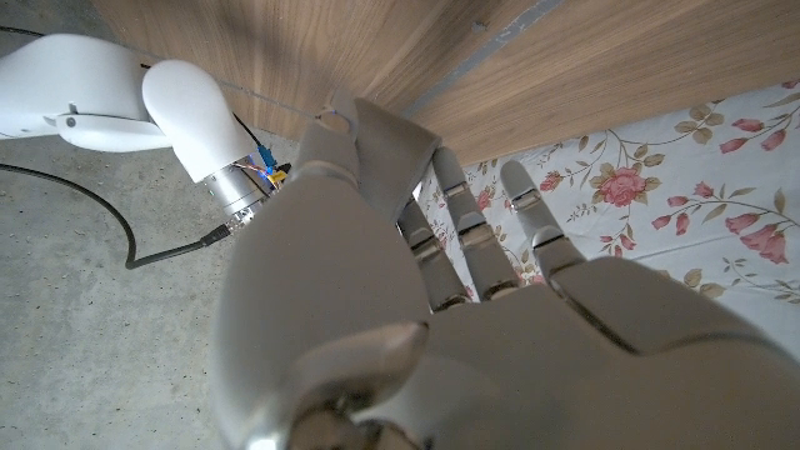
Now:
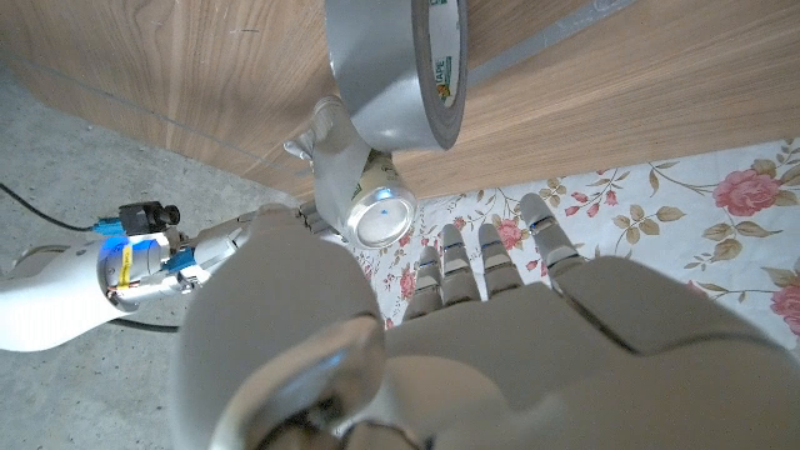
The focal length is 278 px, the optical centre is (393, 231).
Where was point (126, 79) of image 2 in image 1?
[219, 54]
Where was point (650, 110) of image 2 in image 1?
out of view
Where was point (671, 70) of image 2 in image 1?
out of view
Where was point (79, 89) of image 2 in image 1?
hidden
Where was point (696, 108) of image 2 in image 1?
out of view
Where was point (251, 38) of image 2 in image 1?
out of view
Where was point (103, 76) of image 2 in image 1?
[201, 55]
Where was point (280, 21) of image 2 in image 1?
out of view
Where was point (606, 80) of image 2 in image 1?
out of view
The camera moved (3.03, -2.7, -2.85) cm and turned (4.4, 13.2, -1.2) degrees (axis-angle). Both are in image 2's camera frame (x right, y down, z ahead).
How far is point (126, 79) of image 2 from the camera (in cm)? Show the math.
Same point in image 1: (219, 54)
Lens distortion: small, but non-square pixels can throw off triangulation
Depth ~ 42.9 cm
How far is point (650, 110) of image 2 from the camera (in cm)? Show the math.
Same point in image 1: out of view, so can't triangulate
Depth ~ 29.3 cm
